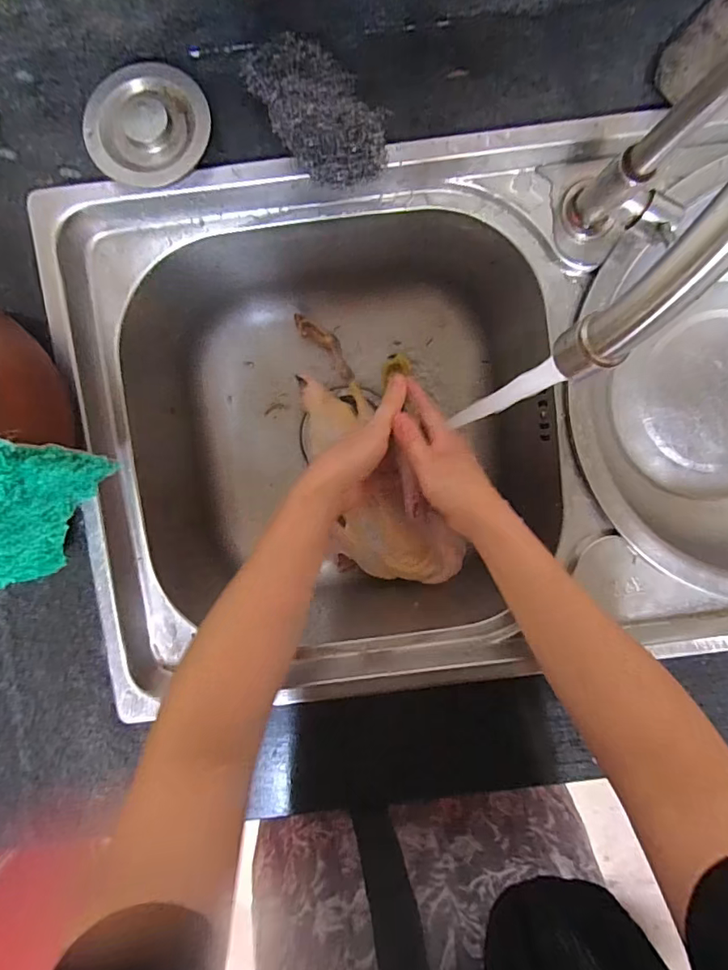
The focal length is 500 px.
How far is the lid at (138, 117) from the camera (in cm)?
34.5
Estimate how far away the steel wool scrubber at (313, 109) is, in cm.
33.0
